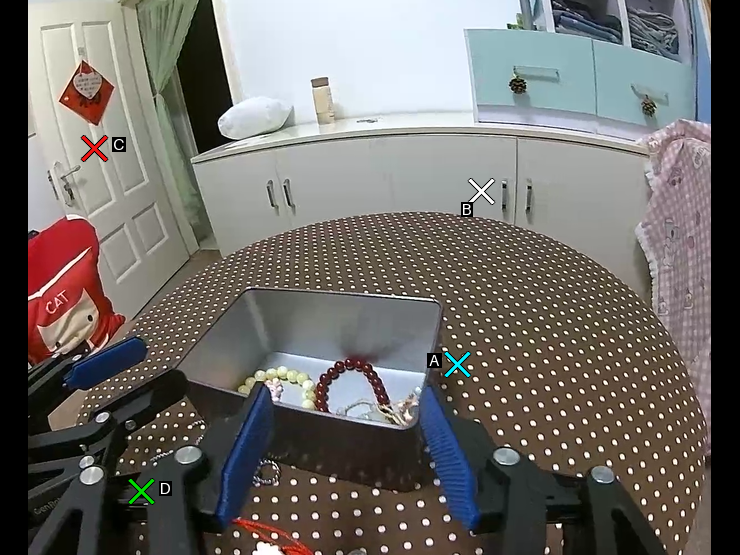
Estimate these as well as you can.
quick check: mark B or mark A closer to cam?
mark A

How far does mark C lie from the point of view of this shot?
about 1323 millimetres

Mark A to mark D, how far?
about 222 millimetres

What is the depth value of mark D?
about 55 millimetres

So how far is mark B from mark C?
about 1882 millimetres

